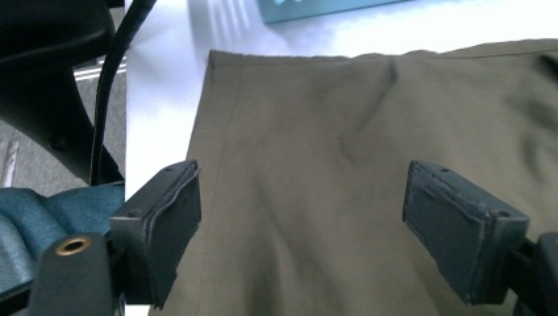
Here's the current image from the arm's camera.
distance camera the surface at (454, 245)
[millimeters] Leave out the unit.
75
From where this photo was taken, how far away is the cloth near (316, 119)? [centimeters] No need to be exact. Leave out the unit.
19
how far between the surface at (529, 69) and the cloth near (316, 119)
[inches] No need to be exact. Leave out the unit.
6
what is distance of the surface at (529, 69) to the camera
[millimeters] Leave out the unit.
199
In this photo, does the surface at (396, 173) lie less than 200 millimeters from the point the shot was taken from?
Yes.
